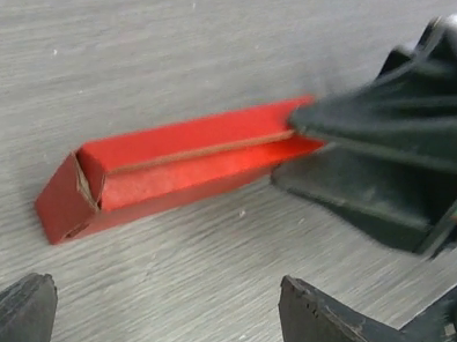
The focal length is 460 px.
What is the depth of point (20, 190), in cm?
22.9
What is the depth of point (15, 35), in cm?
24.1
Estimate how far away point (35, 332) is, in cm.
13.0
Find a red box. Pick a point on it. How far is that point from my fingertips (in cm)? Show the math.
Where the fingertips would meet: at (166, 288), depth ≈ 14.9 cm
Red box: at (123, 178), depth ≈ 16.5 cm
Ahead = object depth - fingertip depth = 16.5 - 14.9 = 1.6 cm
Right of the fingertips ≈ -1.6 cm
Down from the fingertips ≈ -3.8 cm
Total distance = √(ahead² + right² + down²) = √(1.6² + (-1.6)² + (-3.8)²) = 4.4 cm
